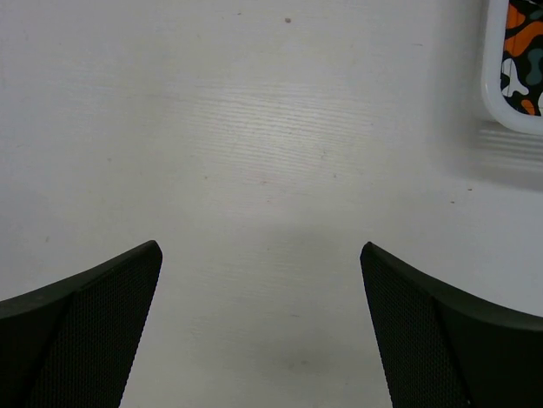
Input: What's the distance from my viewpoint to point [33, 41], in cm? A rough figure will do. Don't use digits.
Output: Forty centimetres.
Input: Measured from the camera, is point [247, 193] farther than point [16, 378]?
Output: Yes.
Input: Depth of point [479, 112] from the viewer, in cm? A rough figure will do. Don't use digits.
Output: Thirty-five centimetres.
Input: hey which is further back, point [90, 399] or point [197, 367]
Output: Point [197, 367].
Input: Report the depth value at point [7, 231]. I need it in cm. A rough figure will do. Don't use digits.
Output: Forty centimetres.
